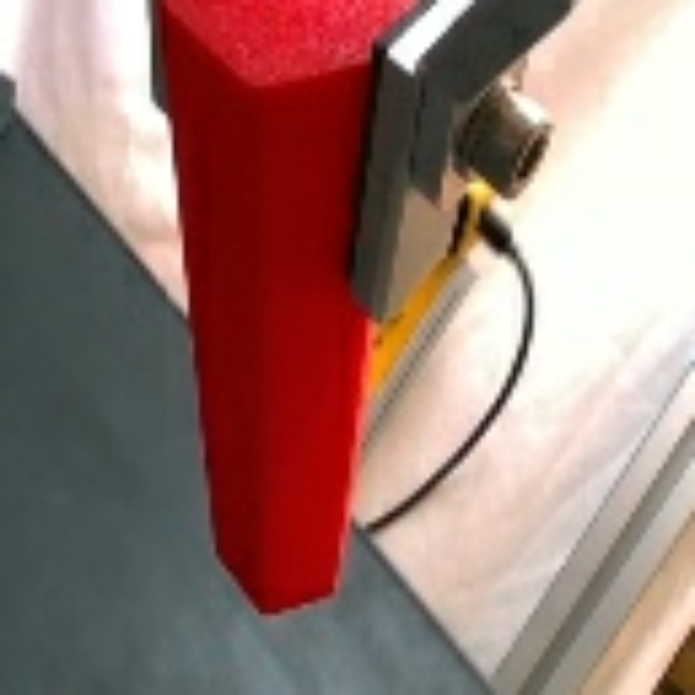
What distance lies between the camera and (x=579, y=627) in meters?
0.502

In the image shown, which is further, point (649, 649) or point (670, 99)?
point (670, 99)

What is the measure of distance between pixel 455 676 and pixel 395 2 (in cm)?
37.7

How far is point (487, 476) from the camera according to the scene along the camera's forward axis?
1.875ft

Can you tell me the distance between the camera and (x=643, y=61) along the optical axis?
22.84 inches

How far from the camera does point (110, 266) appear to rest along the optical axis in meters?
0.560

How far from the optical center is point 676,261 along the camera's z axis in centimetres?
54.9

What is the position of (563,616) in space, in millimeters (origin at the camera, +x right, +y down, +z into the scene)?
(122, 116, 504)

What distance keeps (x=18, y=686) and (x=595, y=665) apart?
0.314 meters

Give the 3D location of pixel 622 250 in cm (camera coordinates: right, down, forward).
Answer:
(17.3, -4.7, 56.4)

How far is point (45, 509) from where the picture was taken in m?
0.456

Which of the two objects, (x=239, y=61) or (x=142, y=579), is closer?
(x=239, y=61)

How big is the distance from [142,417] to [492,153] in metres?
0.418

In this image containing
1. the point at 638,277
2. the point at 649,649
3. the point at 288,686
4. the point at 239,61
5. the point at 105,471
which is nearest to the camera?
the point at 239,61

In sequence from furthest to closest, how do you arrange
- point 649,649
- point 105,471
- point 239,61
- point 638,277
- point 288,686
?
point 638,277 → point 649,649 → point 105,471 → point 288,686 → point 239,61

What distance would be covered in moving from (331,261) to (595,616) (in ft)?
1.313

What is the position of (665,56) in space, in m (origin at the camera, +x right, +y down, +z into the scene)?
(0.204, -0.142, 0.575)

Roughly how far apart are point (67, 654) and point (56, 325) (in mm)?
175

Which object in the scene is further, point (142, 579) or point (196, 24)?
point (142, 579)

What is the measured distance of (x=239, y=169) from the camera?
0.416ft

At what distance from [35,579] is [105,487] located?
2.25 inches

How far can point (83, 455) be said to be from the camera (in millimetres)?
479

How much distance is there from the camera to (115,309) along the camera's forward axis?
54.2 centimetres
